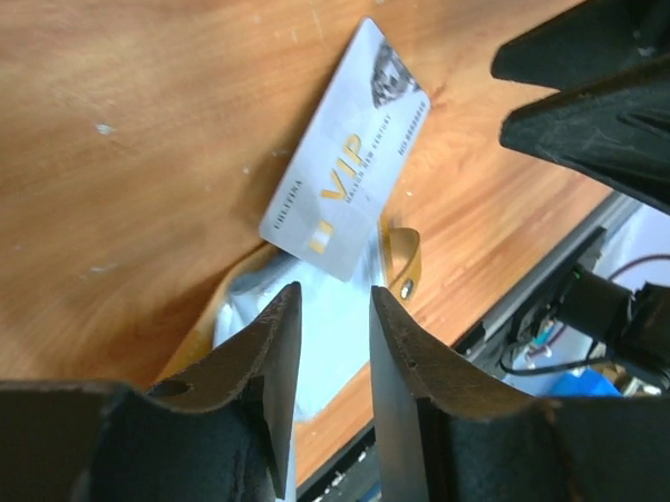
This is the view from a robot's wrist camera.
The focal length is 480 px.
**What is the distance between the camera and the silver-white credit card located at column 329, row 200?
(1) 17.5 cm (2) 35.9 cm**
1

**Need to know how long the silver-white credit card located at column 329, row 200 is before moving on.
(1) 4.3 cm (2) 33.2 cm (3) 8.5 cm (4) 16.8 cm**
3

